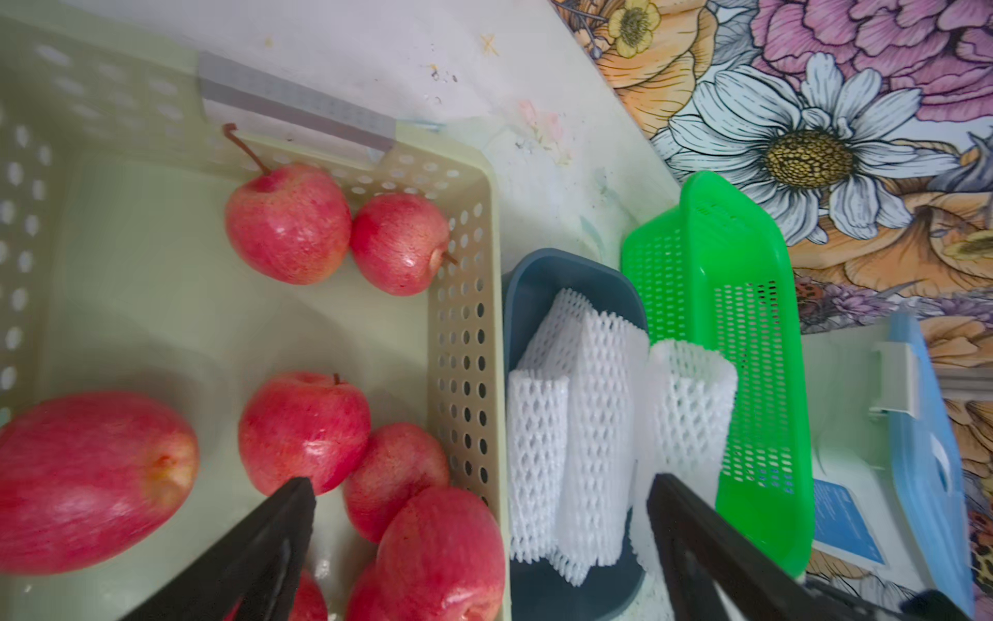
- How far ahead, along the approach direction, is the dark blue bin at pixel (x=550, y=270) from the gripper fingers? A rough figure will do.
- about 0.21 m
- How far are the gripper fingertips from the bare red apple at pixel (x=98, y=454)? A rough figure will do.
- about 0.14 m
- How far must I translate sideways so my jaws align with the dark blue bin? A rough figure will do.
- right by 0.05 m
